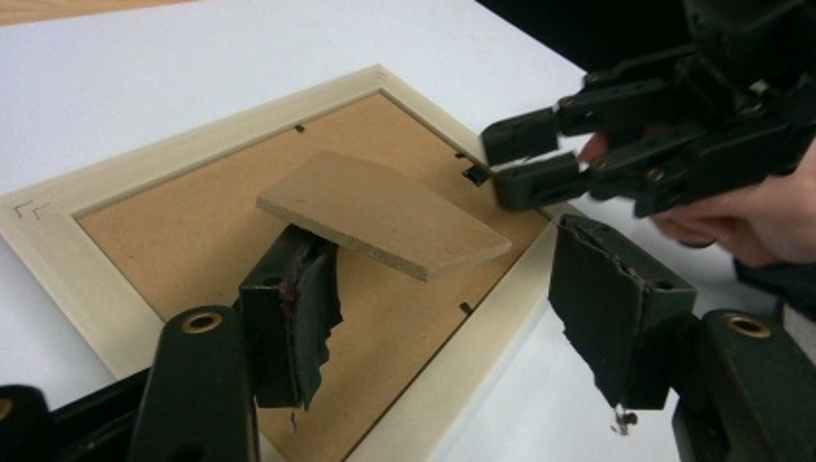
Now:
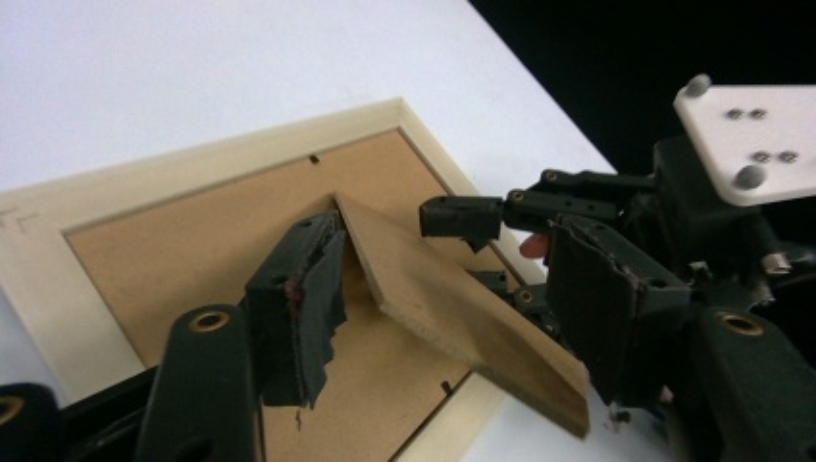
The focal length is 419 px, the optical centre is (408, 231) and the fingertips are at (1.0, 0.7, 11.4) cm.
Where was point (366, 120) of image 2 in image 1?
[346, 88]
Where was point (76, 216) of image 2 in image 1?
[83, 201]
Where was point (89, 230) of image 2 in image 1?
[97, 212]
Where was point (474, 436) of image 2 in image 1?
[500, 350]
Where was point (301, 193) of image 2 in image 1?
[290, 158]
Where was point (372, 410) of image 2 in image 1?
[388, 335]
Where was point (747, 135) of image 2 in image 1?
out of view
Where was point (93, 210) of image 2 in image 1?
[98, 195]
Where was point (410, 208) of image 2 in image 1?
[403, 156]
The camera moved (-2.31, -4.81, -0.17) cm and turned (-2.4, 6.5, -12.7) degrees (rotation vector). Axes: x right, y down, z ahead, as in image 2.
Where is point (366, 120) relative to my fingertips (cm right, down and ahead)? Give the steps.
Same point in image 1: (346, 88)
Lens distortion: small
Without the rotation = (346, 88) rotated by (2.4, -6.5, 12.7) degrees = (332, 49)
Disparity in y = 49 − 120 = -71 px
Pixels from centre = 49 − 231 = -182 px
Depth = (focal length × move down − pixels from centre × move ahead) ÷ disparity = (419 × (-4.81) − (-182) × (-0.17)) ÷ (-71) = (-2015.39 − 30.94) ÷ (-71) = -2046.33 ÷ (-71) = 28.8 cm
Right of the camera = (x − centre x) × depth ÷ focal length = (366 − 408) × 28.8 ÷ 419 = -2.9 cm
Down from the camera = (y − centre y) × depth ÷ focal length = (120 − 231) × 28.8 ÷ 419 = -7.6 cm
From the fingertips = (right, down, depth) − fingertips = (-2.9, -7.6, 28.8) − (1.0, 0.7, 11.4) = (-3.9, -8.3, 17.4) cm
Is that point where the fingertips would close? no
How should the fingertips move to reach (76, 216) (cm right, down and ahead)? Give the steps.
Same point in image 1: (83, 201)
Lens distortion: small
Without the rotation = (83, 201) rotated by (2.4, -6.5, 12.7) degrees = (15, 95)
Disparity in y = 95 − 216 = -121 px
Pixels from centre = 95 − 231 = -136 px
Depth = (focal length × move down − pixels from centre × move ahead) ÷ disparity = (419 × (-4.81) − (-136) × (-0.17)) ÷ (-121) = (-2015.39 − 23.12) ÷ (-121) = -2038.51 ÷ (-121) = 16.8 cm
Right of the camera ≈ -13.5 cm
Down from the camera ≈ -0.6 cm
From the fingertips = (right, down, depth) − fingertips = (-13.5, -0.6, 16.8) − (1.0, 0.7, 11.4) = (-14.5, -1.3, 5.4) cm
Is that point where the fingertips would close? no
